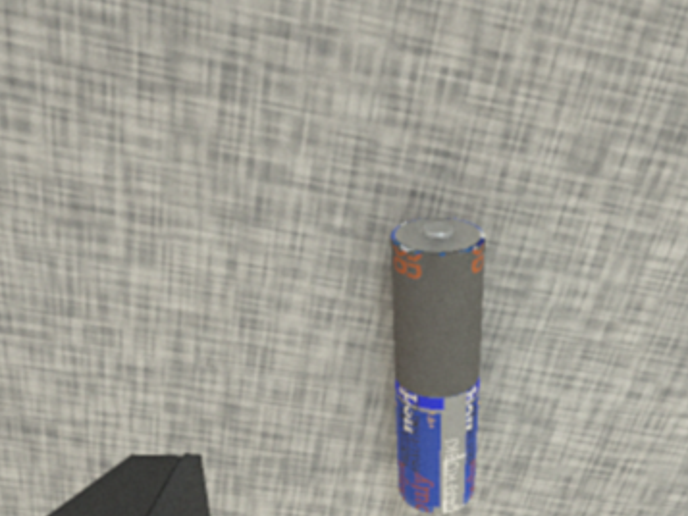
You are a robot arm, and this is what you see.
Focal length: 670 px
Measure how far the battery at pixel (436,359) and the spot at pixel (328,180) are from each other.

4.1 cm

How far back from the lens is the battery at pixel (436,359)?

12.9 cm

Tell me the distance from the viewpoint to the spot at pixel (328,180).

13.5 cm

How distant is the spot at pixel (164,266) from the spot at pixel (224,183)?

2.3 cm

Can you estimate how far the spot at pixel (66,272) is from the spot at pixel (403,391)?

7.4 cm

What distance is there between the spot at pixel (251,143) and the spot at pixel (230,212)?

1.5 cm

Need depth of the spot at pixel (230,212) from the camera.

14.0 cm

